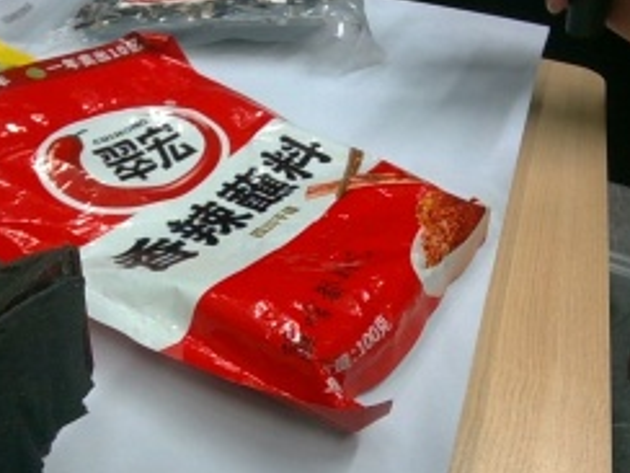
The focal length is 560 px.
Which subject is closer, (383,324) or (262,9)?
(383,324)

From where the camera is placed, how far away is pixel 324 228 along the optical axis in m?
0.204

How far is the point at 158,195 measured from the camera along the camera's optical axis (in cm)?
22.0

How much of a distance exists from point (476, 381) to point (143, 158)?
0.526 feet

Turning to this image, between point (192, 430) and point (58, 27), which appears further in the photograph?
point (58, 27)

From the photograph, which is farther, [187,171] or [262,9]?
[262,9]

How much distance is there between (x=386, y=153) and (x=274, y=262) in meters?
0.132

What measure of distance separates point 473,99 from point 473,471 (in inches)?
9.80

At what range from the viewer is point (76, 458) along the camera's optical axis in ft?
0.486

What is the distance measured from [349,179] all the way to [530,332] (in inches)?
3.82

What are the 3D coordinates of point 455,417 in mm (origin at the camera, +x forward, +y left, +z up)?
(173, -44, -56)

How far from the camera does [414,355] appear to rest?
0.626 ft

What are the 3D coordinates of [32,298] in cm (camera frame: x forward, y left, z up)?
(7.0, 3.6, -0.8)

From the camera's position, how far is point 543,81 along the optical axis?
0.439 meters

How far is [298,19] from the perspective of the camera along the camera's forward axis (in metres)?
0.356

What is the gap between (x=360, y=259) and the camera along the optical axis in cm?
18.5

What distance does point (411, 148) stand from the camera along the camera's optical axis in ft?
0.994
